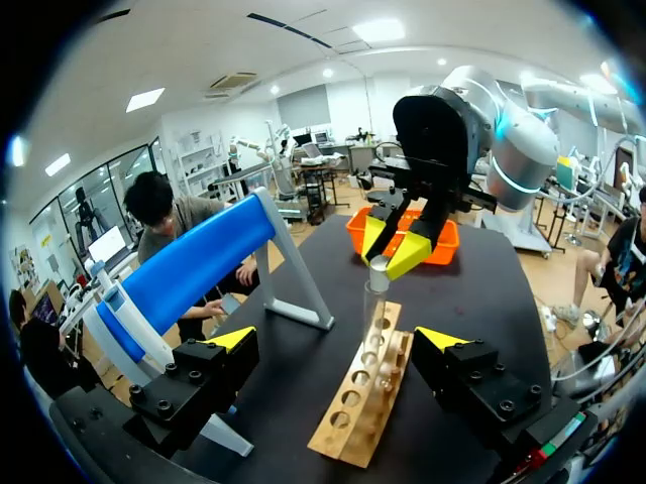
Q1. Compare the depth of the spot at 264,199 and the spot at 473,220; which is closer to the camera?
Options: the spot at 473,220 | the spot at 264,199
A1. the spot at 264,199

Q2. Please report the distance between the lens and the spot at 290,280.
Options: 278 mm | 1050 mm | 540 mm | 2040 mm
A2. 540 mm

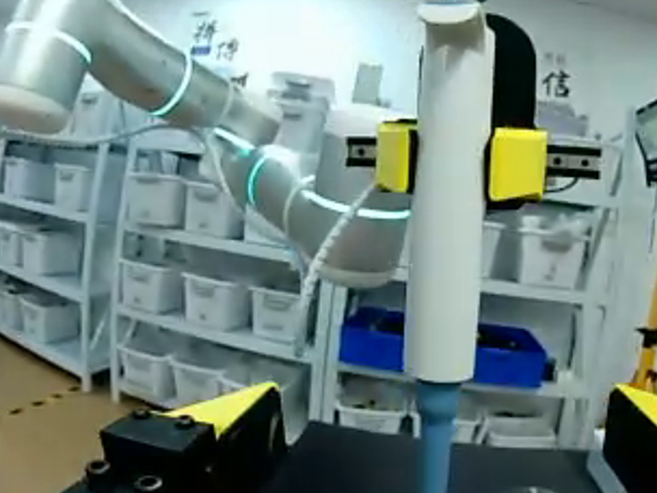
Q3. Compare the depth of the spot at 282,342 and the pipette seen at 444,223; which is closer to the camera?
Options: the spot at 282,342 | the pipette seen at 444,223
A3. the pipette seen at 444,223

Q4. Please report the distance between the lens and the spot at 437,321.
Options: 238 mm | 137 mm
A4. 137 mm

